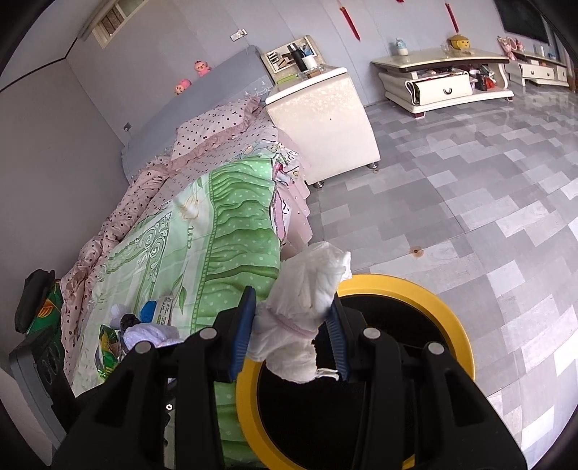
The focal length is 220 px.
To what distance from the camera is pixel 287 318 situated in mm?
99

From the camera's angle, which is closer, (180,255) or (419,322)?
(419,322)

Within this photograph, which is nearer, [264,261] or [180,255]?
[264,261]

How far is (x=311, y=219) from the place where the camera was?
1148mm

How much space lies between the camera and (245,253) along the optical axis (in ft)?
1.235

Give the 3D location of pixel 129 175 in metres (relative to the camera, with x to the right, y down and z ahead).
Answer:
(-1.914, -0.701, 2.063)

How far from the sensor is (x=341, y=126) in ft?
3.337

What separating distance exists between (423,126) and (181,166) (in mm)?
1863

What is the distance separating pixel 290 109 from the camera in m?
0.976

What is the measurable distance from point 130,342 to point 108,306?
0.710 metres

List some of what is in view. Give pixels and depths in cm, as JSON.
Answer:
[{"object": "grey tiled floor", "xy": [470, 203], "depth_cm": 73.6}]

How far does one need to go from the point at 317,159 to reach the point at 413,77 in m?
1.058

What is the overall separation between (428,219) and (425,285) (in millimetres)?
310

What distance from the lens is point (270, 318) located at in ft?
0.339

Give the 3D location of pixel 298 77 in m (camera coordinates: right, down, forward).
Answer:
(0.053, -1.039, 1.206)

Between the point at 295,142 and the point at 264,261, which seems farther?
the point at 295,142

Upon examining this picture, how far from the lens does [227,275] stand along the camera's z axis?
36.1cm

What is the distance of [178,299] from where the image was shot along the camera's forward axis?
37.2 centimetres
